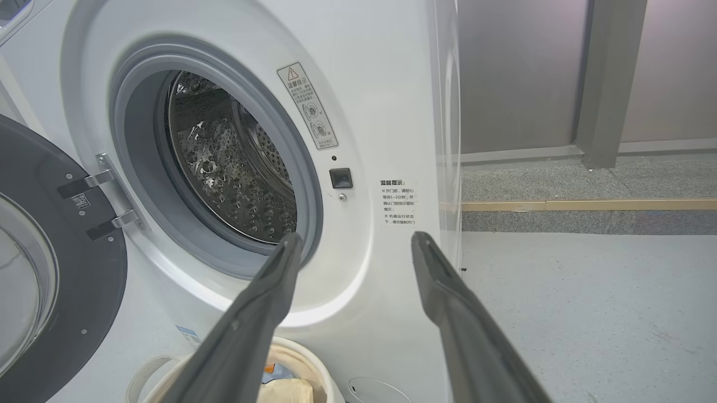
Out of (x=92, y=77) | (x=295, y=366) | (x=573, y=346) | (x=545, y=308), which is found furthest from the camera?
(x=545, y=308)

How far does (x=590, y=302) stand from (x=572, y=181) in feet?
1.469

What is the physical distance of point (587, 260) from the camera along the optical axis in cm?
75.5

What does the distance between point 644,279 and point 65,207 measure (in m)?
1.191

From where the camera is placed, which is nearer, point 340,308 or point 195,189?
point 340,308

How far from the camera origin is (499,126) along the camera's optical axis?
42.99 inches

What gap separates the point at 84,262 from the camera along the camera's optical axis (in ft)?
1.331

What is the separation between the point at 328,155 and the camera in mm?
285

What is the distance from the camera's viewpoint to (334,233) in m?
0.335

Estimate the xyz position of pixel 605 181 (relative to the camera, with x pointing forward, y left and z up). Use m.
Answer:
(0.873, -0.807, 0.067)

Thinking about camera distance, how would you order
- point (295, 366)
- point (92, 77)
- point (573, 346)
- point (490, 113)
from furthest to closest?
point (490, 113) → point (573, 346) → point (295, 366) → point (92, 77)

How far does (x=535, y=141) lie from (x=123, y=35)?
124.5cm

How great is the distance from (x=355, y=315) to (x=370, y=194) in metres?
0.185

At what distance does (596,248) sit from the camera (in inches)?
30.95

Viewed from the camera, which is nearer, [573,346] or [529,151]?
[573,346]

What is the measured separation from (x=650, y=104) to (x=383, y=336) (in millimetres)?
1203

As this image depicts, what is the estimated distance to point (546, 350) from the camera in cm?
56.2

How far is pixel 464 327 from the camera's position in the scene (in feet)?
0.229

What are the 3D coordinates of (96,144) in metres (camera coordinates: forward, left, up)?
(0.411, 0.403, 0.089)

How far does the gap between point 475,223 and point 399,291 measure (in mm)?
725

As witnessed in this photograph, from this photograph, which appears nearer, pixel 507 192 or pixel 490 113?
pixel 507 192

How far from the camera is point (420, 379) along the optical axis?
38.8 cm

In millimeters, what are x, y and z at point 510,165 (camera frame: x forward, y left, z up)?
(1102, -614, 145)
